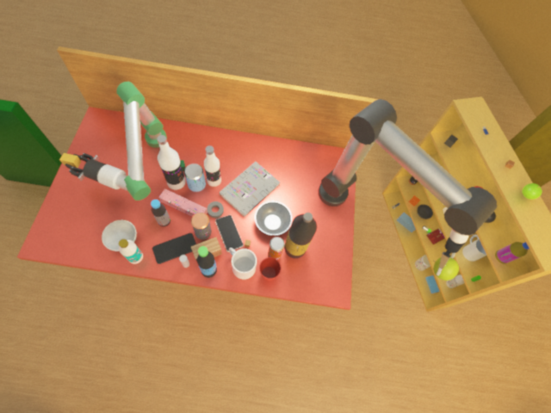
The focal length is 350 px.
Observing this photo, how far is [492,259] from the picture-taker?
1.608 m

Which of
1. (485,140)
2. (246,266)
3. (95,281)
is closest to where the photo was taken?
(246,266)

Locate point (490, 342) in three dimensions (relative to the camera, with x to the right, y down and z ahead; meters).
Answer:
(1.315, 0.830, 2.162)

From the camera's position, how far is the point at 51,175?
7.206 feet

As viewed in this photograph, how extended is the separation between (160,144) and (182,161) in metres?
0.273

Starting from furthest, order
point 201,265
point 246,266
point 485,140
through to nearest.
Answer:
point 485,140, point 246,266, point 201,265

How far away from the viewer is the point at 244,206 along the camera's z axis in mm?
1443

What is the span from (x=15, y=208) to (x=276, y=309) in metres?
1.790

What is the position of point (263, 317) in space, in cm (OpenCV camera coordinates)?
(-7.5, 66.6, 211.0)

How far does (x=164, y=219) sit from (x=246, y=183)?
36.6cm

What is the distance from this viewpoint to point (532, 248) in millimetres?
1385

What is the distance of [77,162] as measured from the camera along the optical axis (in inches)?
52.21

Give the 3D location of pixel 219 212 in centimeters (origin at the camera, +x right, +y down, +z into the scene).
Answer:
(-22.4, 2.3, 142.4)

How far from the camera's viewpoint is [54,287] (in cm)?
208.3

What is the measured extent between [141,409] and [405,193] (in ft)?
6.459

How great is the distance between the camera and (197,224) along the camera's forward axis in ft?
4.207

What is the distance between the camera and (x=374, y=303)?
2.205m

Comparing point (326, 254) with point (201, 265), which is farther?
point (326, 254)

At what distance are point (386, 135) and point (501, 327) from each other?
186.6cm

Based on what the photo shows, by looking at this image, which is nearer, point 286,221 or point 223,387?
point 286,221

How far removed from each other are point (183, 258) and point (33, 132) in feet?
3.905

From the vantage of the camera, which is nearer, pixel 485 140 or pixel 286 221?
pixel 286 221

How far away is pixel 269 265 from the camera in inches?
53.15
